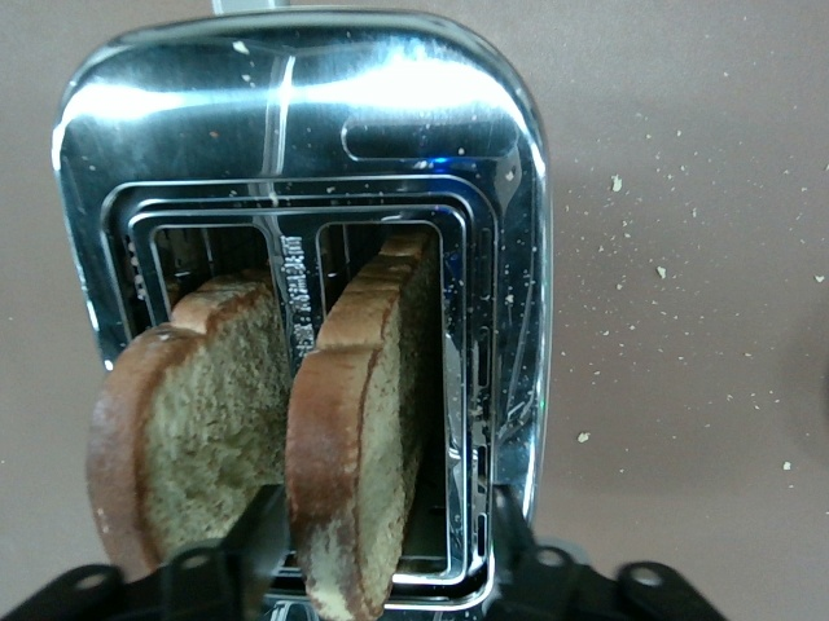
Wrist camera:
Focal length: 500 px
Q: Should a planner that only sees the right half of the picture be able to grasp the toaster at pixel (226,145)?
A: No.
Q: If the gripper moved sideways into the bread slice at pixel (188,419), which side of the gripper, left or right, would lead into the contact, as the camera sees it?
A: Left.
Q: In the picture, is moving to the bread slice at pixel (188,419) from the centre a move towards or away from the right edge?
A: Away from.
